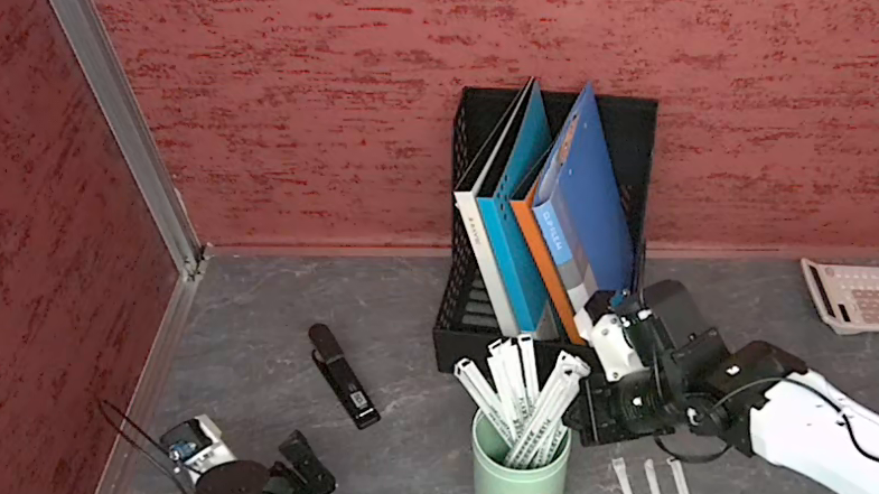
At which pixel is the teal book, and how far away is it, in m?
(499, 217), 0.879 m
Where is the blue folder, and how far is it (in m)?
(589, 223), 1.018 m
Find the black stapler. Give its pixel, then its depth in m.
(327, 355), 1.065 m
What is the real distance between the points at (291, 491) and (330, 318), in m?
0.423
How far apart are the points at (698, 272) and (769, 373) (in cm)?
62.2
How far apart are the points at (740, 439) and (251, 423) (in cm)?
67.3
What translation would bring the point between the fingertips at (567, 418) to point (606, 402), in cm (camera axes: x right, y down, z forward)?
3.4, -2.5, -9.4
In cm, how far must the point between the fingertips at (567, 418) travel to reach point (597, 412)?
10.8
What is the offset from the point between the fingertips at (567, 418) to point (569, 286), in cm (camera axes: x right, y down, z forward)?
0.5, -14.4, 8.2
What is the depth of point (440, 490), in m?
0.984
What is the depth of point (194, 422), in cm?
74.0
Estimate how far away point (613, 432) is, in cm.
76.3
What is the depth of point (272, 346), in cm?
111.7
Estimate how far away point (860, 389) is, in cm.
107.9
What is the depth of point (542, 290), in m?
0.964
